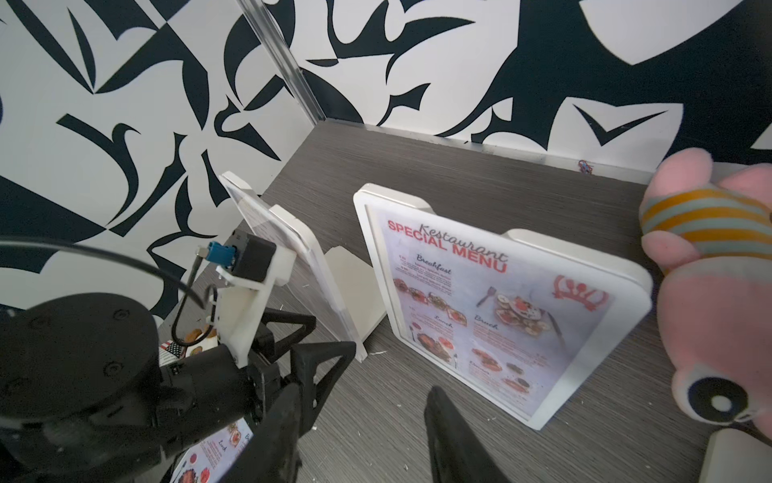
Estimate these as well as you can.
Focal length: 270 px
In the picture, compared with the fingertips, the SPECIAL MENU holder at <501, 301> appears higher.
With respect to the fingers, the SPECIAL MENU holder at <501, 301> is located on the right.
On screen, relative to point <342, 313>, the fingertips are lower.
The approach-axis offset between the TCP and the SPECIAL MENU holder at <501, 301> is 0.072 m.
